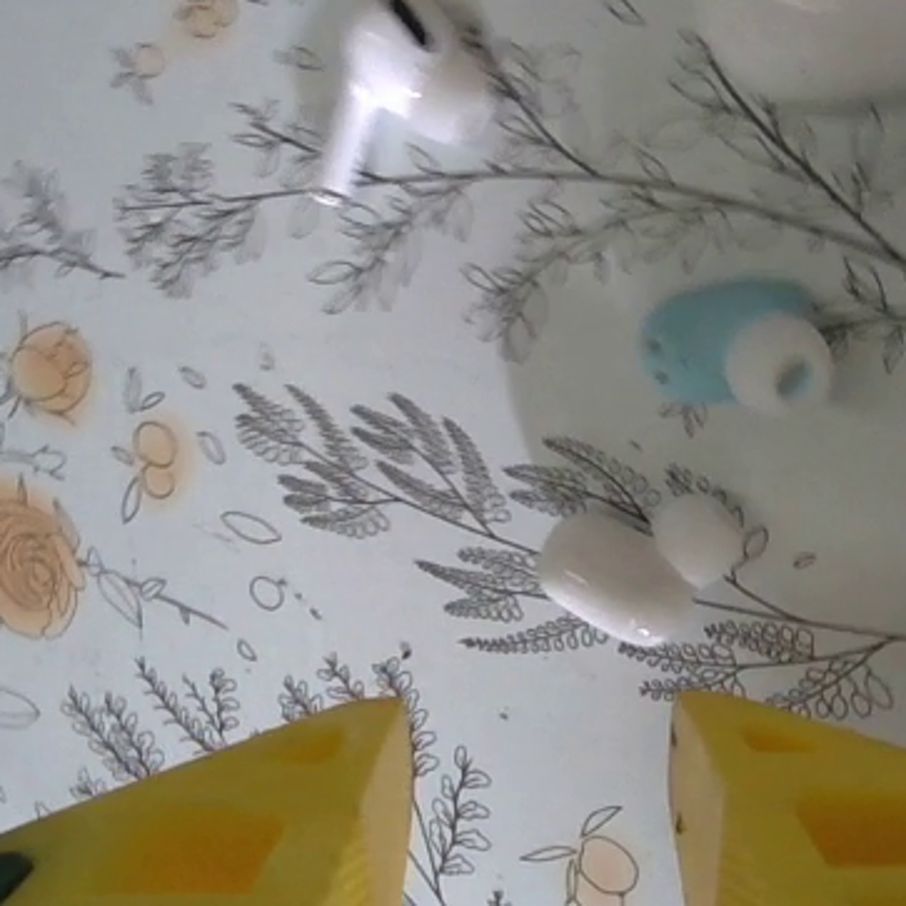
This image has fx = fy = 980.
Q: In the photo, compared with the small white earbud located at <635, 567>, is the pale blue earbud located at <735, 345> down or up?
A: Up.
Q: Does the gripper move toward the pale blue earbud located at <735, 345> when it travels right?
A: Yes.
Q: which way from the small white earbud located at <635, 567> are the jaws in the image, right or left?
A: Left.
